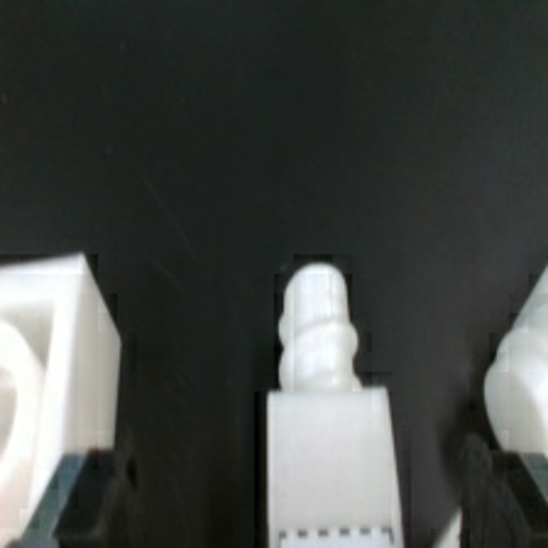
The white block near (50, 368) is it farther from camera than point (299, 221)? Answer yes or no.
No
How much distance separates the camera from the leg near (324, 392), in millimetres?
I'd estimate 99 mm.
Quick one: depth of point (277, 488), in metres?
Depth: 0.091 m.
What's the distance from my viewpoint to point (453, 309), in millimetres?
140 mm or so.
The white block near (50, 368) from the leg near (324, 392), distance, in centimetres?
Estimated: 7.0 cm.
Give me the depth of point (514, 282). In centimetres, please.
That's 14.4 cm.
